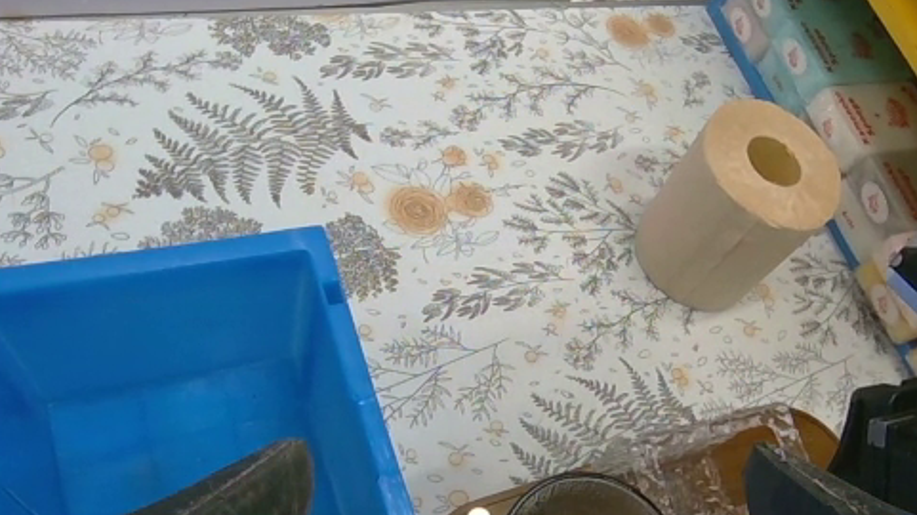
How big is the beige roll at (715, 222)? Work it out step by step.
Physical size ≈ 14.5 cm
Edges: (655, 283), (809, 129)
Size in the image = √((809 - 655)² + (283 - 129)²) = 218 px
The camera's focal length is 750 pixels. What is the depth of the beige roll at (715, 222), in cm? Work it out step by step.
Depth = focal length × physical size / size in the image = 750 × 14.5 / 218 = 49.9 cm
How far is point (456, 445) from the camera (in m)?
0.45
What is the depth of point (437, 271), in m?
0.49
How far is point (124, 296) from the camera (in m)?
0.32
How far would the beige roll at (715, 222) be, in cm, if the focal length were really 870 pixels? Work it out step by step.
Depth = focal length × physical size / size in the image = 870 × 14.5 / 218 = 57.9 cm
